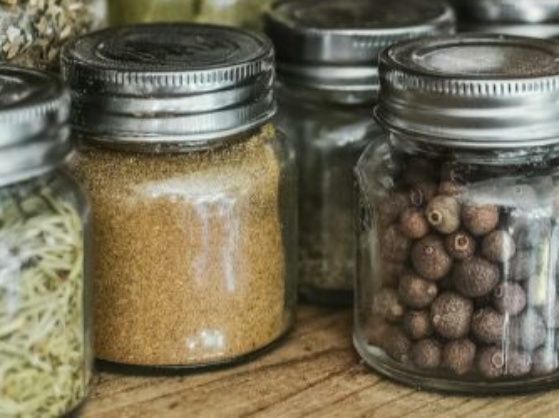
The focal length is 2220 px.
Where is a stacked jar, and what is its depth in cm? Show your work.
Pixel: (484, 216)
Edge pixels: (481, 390), (491, 35)
Apparent span = sqrt((491 - 481)^2 + (390 - 35)^2) = 355 px
Real span ≈ 6.9 cm
Depth = focal length * real span / apparent span = 2220 * 6.9 / 355 = 43.1 cm
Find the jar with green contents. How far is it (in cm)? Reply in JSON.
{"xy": [337, 111], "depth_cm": 47.5}
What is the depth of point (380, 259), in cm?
44.1
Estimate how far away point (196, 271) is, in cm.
43.6
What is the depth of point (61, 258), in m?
0.411
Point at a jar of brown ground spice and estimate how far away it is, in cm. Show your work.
Pixel: (184, 191)
Edge pixels: (161, 24), (205, 361)
Apparent span = sqrt((205 - 161)^2 + (361 - 24)^2) = 340 px
Real span ≈ 6.7 cm
Depth = focal length * real span / apparent span = 2220 * 6.7 / 340 = 43.7 cm
